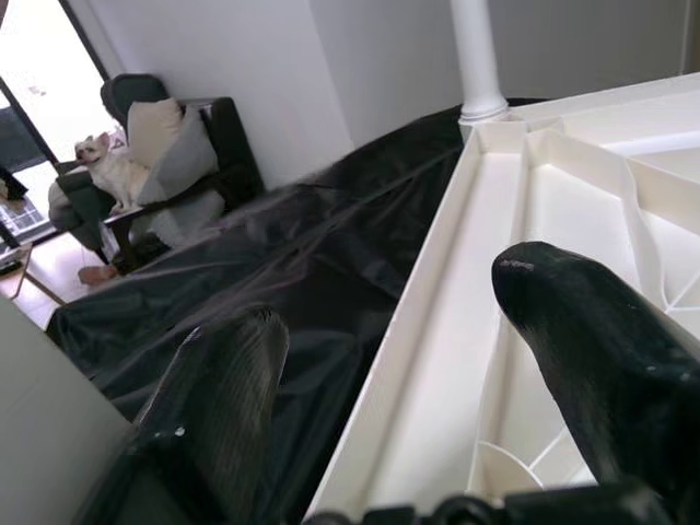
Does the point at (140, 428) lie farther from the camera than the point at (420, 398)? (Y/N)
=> N
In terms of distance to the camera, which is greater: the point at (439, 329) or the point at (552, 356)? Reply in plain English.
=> The point at (439, 329) lies farther out.
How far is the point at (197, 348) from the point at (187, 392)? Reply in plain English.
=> 1.3 cm
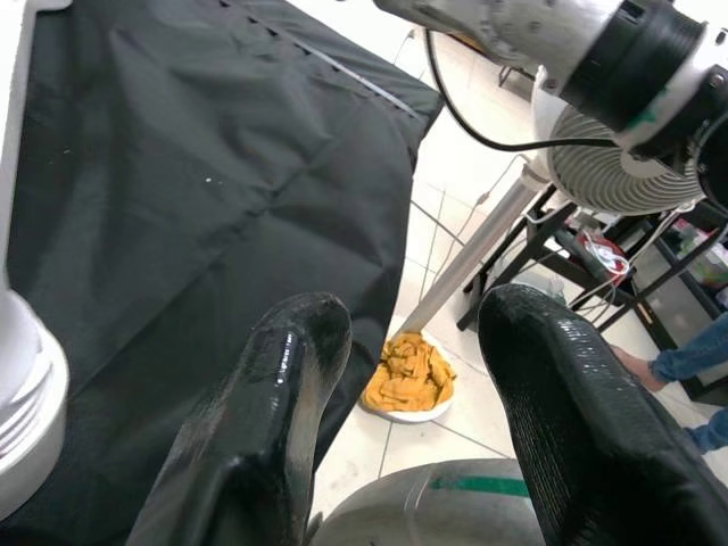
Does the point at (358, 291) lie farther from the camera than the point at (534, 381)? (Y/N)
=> Y
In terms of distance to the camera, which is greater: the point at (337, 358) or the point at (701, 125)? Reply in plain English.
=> The point at (701, 125) lies farther out.
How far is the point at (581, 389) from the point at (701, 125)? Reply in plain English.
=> 19.5 cm
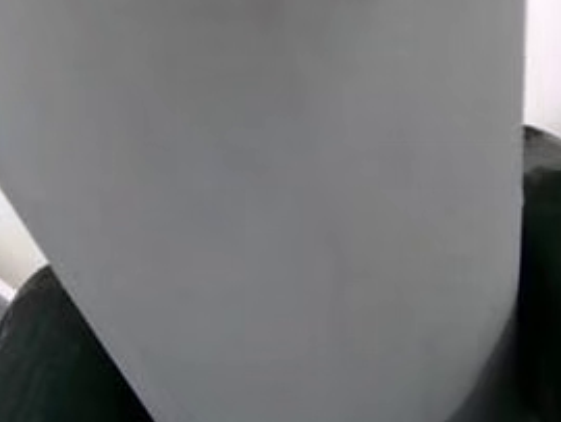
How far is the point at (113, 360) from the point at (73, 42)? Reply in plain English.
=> 2.5 cm
